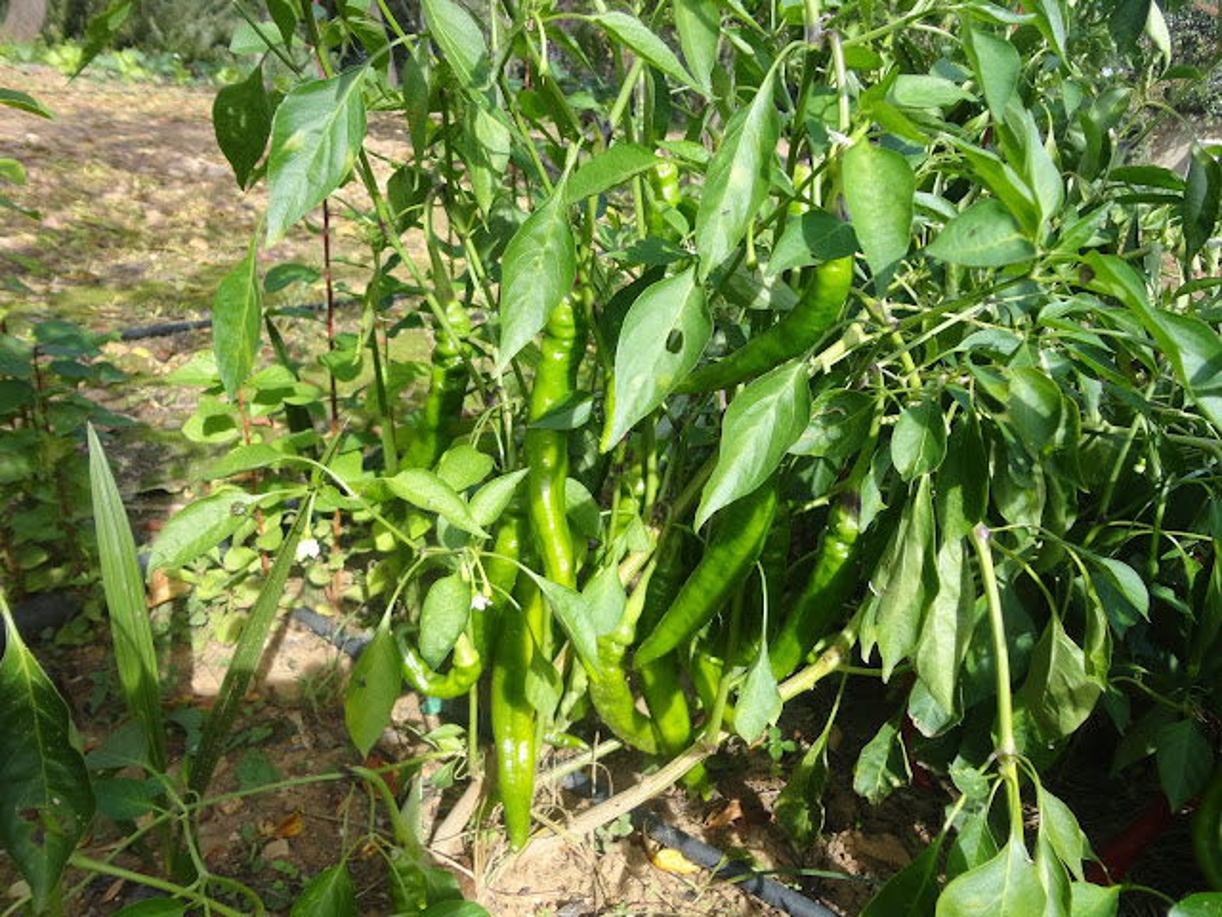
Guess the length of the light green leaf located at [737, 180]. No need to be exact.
~0.09 meters
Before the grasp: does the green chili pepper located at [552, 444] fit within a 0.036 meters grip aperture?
Yes
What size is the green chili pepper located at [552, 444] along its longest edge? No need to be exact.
~0.16 meters
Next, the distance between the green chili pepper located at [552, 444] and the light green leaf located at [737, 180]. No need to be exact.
~0.25 meters
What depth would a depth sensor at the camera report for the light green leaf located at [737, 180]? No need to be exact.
~0.51 meters
